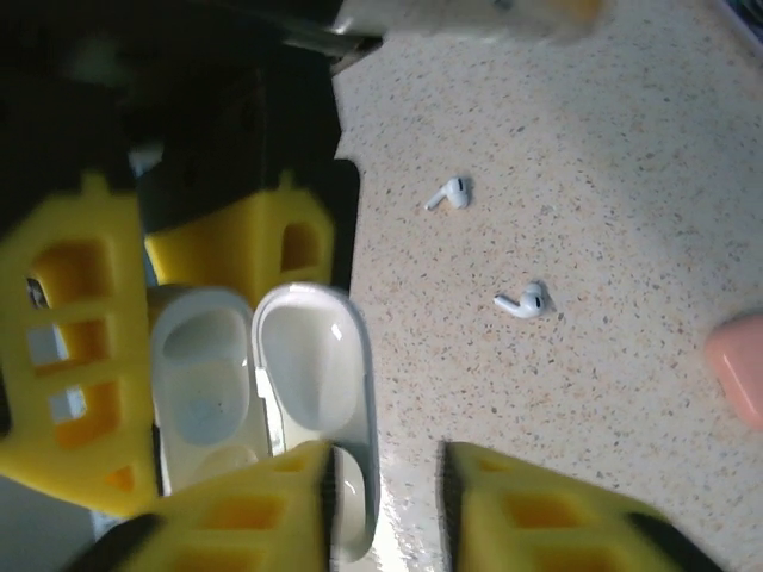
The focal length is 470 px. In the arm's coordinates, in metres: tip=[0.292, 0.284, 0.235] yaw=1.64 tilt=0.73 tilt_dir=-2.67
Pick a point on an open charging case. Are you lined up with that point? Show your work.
Open charging case: pixel (204, 381)
Going straight down, the gripper lands at: (390, 464)
Offset right in the picture ≈ -0.029 m
Offset up in the picture ≈ 0.016 m
Picture right, in the arm's axes = (cos(yaw), sin(yaw)) = (cos(1.64), sin(1.64)) = (-0.069, 0.998)
Picture up, in the arm's axes = (-sin(yaw), cos(yaw)) = (-0.998, -0.069)
Move = offset right × picture right + offset up × picture up = -0.029 × (-0.069, 0.998) + 0.016 × (-0.998, -0.069) = (-0.014, -0.030) m
Goal = tip + move = (0.292, 0.284) + (-0.014, -0.030) = (0.278, 0.254) m
Length of the move = √((-0.014)² + (-0.030)²) = 0.033 m
Lined up (within 0.02 m)? 0.033 ≥ 0.02, so no
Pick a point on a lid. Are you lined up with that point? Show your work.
Lid: pixel (312, 359)
Going straight down, the gripper lands at: (390, 464)
Offset right in the picture ≈ -0.011 m
Offset up in the picture ≈ 0.020 m
Picture right, in the arm's axes = (cos(yaw), sin(yaw)) = (cos(1.64), sin(1.64)) = (-0.069, 0.998)
Picture up, in the arm's axes = (-sin(yaw), cos(yaw)) = (-0.998, -0.069)
Move = offset right × picture right + offset up × picture up = -0.011 × (-0.069, 0.998) + 0.020 × (-0.998, -0.069) = (-0.019, -0.012) m
Goal = tip + move = (0.292, 0.284) + (-0.019, -0.012) = (0.273, 0.272) m
Length of the move = √((-0.019)² + (-0.012)²) = 0.022 m
Lined up (within 0.02 m)? 0.022 ≥ 0.02, so no
